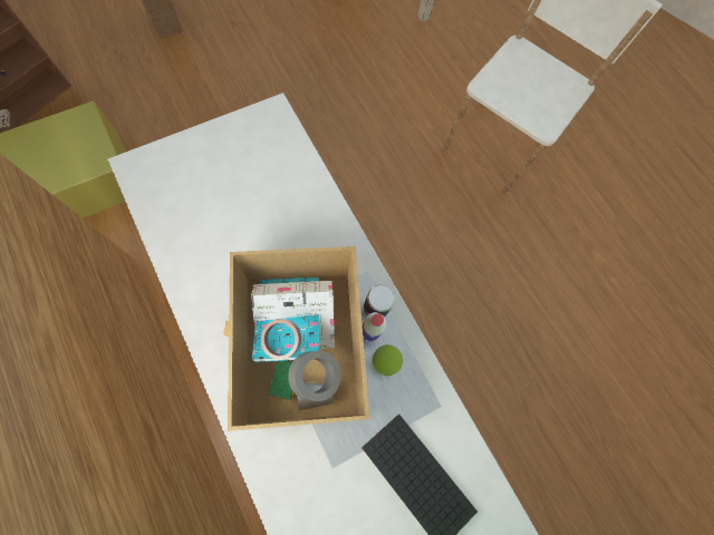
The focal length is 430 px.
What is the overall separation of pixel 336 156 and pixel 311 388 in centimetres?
142.1

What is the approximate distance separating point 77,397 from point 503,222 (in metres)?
1.89

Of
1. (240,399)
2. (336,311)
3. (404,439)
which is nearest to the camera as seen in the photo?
(240,399)

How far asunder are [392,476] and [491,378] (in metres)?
0.97

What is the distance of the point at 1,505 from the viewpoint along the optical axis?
60.3 cm

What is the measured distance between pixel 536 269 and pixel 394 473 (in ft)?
4.50

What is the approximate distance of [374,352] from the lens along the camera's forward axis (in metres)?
1.15

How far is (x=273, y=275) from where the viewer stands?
3.923ft

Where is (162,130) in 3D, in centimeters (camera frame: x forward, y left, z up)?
(216.9, 98.5, 69.2)

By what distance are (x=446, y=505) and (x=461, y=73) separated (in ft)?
7.24

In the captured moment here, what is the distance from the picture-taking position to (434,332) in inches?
76.84

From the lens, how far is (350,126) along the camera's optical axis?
2.26 m

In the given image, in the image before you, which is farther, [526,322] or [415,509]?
[526,322]

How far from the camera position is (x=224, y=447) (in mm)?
1739

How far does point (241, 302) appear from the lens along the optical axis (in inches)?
42.96

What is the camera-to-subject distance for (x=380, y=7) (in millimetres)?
2537

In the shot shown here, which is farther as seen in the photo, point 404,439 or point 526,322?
point 526,322

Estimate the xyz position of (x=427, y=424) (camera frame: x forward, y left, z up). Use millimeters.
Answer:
(1141, -189, -417)

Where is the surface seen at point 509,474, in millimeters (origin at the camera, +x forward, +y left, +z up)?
(1789, -636, -864)

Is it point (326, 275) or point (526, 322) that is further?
point (526, 322)

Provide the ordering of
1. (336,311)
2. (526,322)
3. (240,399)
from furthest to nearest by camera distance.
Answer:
1. (526,322)
2. (336,311)
3. (240,399)

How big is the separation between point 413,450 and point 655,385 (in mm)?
1487

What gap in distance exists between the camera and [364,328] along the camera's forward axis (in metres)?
1.09
